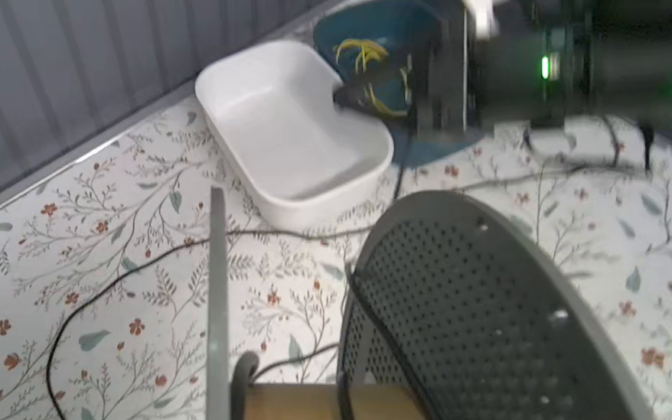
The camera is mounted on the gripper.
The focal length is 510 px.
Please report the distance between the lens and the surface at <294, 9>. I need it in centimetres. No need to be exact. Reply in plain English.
I'd estimate 84 cm.

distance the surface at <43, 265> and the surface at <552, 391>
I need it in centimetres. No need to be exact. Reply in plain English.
roughly 55 cm

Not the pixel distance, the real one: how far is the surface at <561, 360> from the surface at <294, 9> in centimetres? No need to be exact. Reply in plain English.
About 82 cm, straight-line.

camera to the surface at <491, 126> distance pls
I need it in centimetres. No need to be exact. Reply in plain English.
About 35 cm from the camera.

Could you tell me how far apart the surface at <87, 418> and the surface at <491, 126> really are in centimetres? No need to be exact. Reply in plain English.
I get 40 cm.

